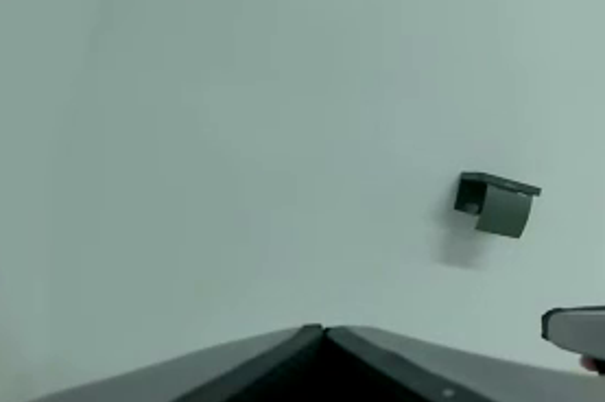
Prompt: Set the gripper width for the small black holder seen at (499, 199): how wide is it?
a) 39.5 centimetres
b) 18.7 centimetres
c) 8.9 centimetres
Response: b

